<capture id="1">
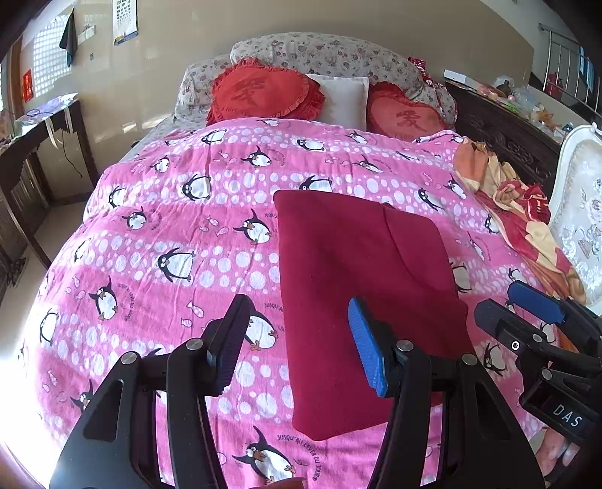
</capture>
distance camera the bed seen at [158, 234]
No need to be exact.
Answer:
287 millimetres
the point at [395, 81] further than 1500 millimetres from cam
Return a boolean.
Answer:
false
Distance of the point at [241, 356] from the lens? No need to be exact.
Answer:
203 millimetres
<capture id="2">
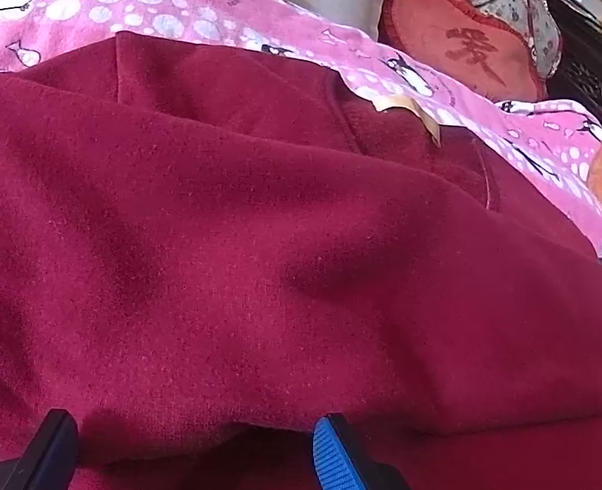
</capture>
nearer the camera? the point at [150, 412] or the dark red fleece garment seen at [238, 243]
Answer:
the point at [150, 412]
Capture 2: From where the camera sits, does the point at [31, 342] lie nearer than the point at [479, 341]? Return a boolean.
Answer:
true
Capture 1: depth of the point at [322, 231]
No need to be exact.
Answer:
232 millimetres
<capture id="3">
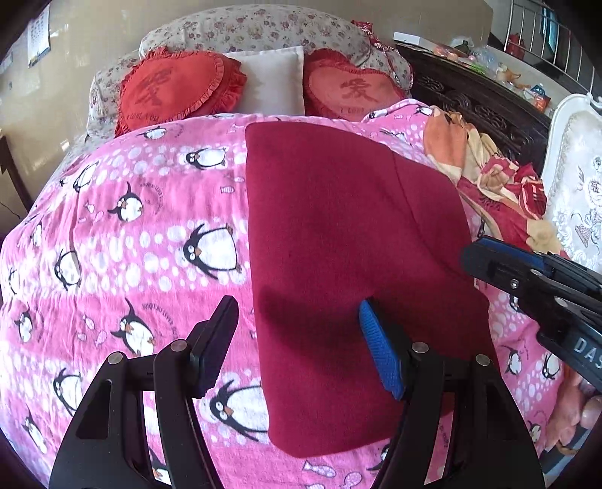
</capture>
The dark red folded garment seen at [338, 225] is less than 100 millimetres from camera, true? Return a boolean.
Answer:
false
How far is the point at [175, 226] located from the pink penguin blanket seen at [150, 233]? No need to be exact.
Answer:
28 millimetres
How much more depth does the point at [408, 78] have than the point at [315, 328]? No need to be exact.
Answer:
639 millimetres
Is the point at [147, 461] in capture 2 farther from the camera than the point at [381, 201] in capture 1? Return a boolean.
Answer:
false
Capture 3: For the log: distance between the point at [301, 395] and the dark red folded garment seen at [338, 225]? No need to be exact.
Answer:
104 millimetres
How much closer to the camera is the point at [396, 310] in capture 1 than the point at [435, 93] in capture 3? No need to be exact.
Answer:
640 millimetres
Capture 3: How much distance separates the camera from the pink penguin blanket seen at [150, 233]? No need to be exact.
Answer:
191 millimetres
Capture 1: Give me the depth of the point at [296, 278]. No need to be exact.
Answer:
199 millimetres
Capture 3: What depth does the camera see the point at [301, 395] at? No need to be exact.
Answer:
108 millimetres
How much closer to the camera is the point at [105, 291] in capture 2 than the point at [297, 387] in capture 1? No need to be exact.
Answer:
25 millimetres
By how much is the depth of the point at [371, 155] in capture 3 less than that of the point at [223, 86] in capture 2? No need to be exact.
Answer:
28 millimetres
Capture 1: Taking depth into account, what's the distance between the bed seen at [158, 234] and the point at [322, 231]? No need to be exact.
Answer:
228 millimetres
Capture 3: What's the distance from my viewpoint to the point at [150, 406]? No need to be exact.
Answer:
129 millimetres
